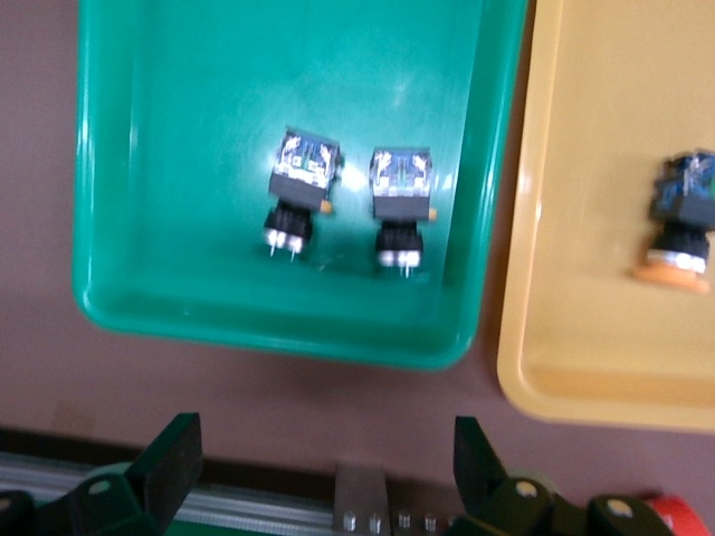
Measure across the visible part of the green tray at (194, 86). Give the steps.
Actual size ≈ 25.0 cm
Edges: (77, 175), (498, 184)
Size in pixels = sqrt((498 - 77)^2 + (184 - 175)^2) = 421 px
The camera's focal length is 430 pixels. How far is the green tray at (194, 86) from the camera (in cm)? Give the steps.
Depth = focal length * actual size / size in pixels = 430 * 25.0 / 421 = 25.5 cm
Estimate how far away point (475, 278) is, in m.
0.260
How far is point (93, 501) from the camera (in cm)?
10.0
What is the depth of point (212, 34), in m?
0.267
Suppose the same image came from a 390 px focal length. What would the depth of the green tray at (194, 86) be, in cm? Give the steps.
Depth = focal length * actual size / size in pixels = 390 * 25.0 / 421 = 23.2 cm
